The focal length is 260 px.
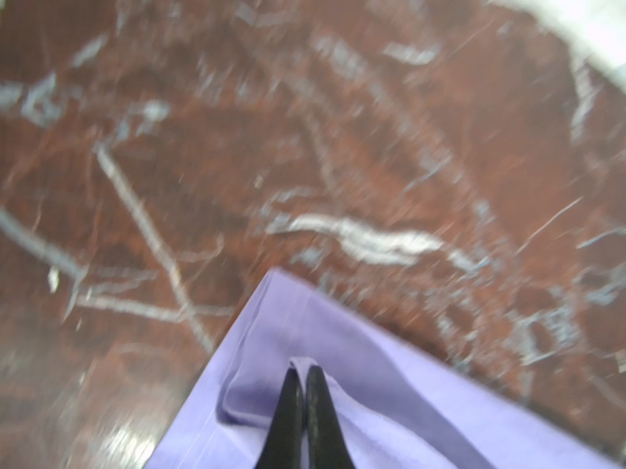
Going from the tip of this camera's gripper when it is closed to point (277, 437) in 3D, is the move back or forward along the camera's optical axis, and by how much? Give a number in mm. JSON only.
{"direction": "back", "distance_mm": 30}

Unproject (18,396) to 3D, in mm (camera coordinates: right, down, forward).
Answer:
(-134, 68, 115)

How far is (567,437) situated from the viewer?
15.7 cm

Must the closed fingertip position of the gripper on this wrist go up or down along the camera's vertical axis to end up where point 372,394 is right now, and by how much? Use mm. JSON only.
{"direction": "down", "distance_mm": 29}

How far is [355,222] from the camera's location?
14.9cm

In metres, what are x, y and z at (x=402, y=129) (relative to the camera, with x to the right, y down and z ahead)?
(0.053, -0.059, 0.159)

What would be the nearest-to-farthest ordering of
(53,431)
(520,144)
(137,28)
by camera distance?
(53,431) < (137,28) < (520,144)

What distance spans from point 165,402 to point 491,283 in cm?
18.7

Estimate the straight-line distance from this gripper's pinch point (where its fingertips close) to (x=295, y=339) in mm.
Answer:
43

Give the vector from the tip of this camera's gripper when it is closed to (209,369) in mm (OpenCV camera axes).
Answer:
(-48, 12, 35)

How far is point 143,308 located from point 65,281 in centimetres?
3.8

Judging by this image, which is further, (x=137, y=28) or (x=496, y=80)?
(x=496, y=80)

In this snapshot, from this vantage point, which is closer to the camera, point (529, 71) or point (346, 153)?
point (346, 153)

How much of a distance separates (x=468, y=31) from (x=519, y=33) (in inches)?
1.52

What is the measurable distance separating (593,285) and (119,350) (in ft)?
0.904

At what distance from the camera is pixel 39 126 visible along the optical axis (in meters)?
0.126

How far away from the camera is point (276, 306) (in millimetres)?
137

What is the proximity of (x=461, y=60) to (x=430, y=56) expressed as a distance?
2.1 cm

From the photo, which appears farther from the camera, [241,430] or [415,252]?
[415,252]

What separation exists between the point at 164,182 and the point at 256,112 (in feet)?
0.196

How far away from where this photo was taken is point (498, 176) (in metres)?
0.167

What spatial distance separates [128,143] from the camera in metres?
0.132

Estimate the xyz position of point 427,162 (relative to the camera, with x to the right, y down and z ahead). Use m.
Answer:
(0.068, -0.040, 0.160)

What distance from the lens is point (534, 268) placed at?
6.52 inches

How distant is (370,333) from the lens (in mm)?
144

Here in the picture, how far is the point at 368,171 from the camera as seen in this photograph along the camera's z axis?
0.153m

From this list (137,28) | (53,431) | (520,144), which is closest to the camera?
(53,431)
